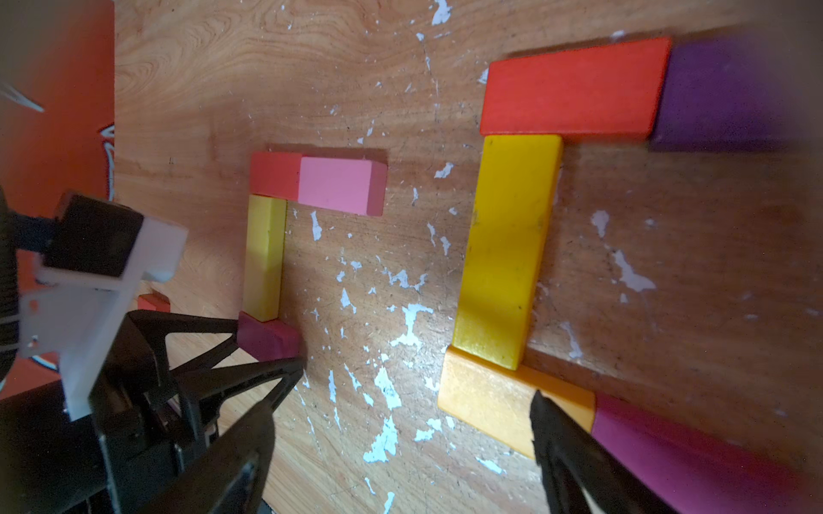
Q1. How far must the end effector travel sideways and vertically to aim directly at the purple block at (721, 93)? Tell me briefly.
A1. I'd say 9.4 centimeters right and 8.9 centimeters up.

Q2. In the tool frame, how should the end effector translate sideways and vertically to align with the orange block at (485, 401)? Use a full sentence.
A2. It's 3.6 centimeters right and 2.4 centimeters down in the gripper's frame.

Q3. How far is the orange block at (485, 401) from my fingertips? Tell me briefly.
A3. Looks like 4.9 centimeters.

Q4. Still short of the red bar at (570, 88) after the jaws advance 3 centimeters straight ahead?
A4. yes

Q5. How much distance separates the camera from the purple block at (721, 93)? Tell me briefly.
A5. About 8.5 centimeters.

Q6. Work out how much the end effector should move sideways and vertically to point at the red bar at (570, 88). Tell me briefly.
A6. Shift 6.1 centimeters right and 9.0 centimeters up.

